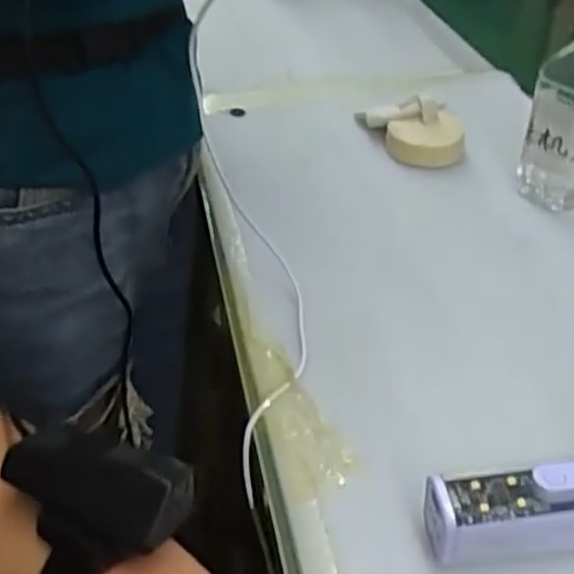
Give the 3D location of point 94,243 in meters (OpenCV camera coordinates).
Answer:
(-0.128, -0.029, 0.484)

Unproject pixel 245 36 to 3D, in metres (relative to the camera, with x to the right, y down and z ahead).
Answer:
(-0.063, -0.380, 1.114)

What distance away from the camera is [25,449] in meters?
0.276

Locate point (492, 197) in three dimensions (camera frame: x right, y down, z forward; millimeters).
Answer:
(163, -71, 601)

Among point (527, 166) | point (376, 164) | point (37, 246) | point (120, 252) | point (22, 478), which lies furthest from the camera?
point (376, 164)

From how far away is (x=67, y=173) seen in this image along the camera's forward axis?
0.434 meters

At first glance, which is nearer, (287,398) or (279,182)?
(287,398)

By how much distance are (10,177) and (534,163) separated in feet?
1.240

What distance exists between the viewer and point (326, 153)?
663 mm

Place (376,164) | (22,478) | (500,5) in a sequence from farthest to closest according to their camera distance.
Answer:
(500,5) > (376,164) > (22,478)

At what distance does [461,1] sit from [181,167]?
700mm

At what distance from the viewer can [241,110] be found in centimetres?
70.1

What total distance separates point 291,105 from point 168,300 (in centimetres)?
21.7

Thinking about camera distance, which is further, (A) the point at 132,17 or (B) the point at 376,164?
(B) the point at 376,164

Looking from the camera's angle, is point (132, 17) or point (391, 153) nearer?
point (132, 17)

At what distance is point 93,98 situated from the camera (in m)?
0.454

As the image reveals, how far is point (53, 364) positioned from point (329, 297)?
24.9cm

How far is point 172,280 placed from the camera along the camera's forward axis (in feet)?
2.130

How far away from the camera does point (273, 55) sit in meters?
1.119

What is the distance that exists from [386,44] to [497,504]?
824 mm

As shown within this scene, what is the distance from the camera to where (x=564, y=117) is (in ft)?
1.732

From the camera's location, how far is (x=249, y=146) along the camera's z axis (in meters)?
0.695

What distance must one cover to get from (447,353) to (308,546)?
0.968 feet
